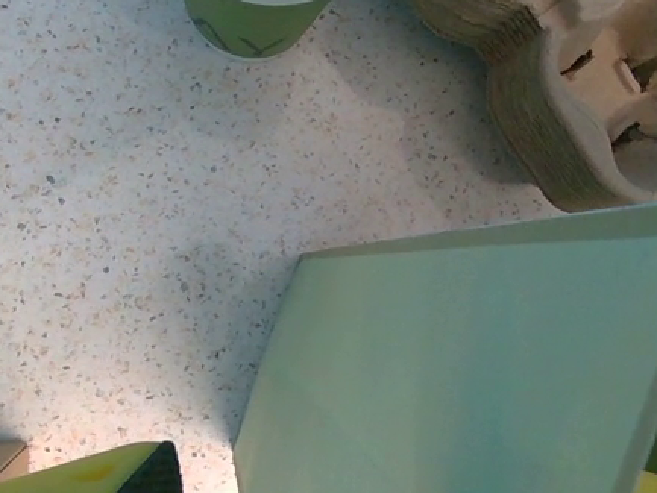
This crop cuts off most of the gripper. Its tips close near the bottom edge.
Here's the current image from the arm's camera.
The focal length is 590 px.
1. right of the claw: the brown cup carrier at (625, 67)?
yes
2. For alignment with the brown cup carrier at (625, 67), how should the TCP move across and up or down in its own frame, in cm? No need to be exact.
14 right and 2 up
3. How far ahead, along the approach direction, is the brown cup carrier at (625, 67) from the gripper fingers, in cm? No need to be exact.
25
